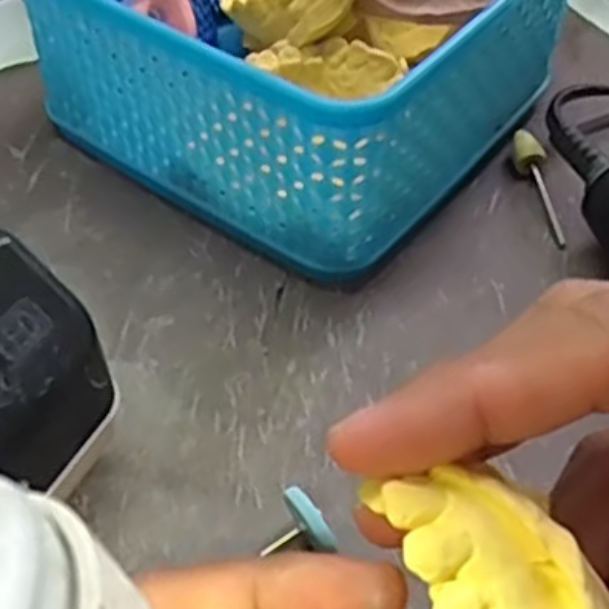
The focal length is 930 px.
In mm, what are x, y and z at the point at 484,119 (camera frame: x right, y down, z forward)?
(55, -57, 283)

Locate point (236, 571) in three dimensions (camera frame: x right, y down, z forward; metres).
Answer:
(-0.010, 0.041, 0.144)

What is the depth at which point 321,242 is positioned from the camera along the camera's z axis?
250mm

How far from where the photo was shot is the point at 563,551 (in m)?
0.13

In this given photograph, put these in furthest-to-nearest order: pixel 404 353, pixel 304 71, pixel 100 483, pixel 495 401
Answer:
pixel 304 71 > pixel 404 353 > pixel 100 483 > pixel 495 401

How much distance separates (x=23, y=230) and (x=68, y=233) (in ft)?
0.04

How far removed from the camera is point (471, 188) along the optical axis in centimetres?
28.9

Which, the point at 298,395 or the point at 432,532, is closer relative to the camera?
the point at 432,532

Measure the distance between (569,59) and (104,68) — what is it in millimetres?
175

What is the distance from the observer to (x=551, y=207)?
280 millimetres

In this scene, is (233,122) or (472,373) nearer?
(472,373)

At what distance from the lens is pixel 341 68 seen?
280 millimetres

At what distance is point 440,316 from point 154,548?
0.10 m

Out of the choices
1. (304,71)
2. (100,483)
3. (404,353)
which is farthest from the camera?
(304,71)

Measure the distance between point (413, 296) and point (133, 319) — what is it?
78 mm

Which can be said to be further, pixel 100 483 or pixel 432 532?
pixel 100 483

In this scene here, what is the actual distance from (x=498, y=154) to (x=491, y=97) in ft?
0.08

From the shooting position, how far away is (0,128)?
30.4 centimetres

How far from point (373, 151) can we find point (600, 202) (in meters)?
0.07

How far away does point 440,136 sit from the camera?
25.7cm

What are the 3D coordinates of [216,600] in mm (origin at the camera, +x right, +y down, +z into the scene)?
(-13, 44, 141)

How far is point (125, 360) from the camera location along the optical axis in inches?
9.62

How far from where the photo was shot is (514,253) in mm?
271
